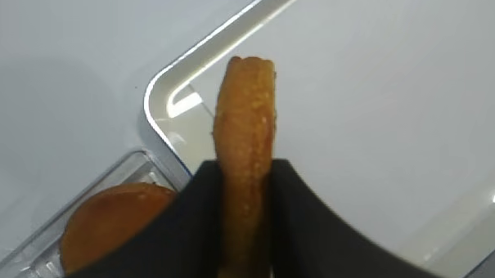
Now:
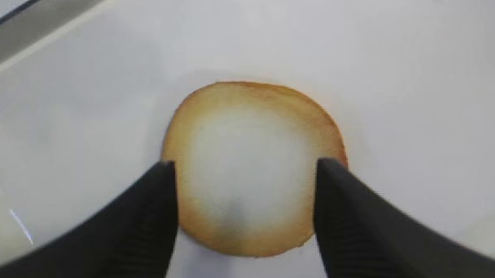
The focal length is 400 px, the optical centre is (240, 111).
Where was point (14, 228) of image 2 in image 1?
hidden
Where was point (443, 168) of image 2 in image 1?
out of view
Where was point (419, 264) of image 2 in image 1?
on the gripper
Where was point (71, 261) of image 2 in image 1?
on the gripper
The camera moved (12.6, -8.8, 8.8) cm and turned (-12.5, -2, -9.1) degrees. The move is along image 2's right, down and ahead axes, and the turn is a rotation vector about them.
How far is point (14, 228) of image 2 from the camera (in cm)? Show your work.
Same point in image 1: hidden, so can't triangulate
Estimated depth ≈ 22.9 cm
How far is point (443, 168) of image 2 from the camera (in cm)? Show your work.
Same point in image 1: out of view, so can't triangulate
Estimated depth ≈ 21.9 cm
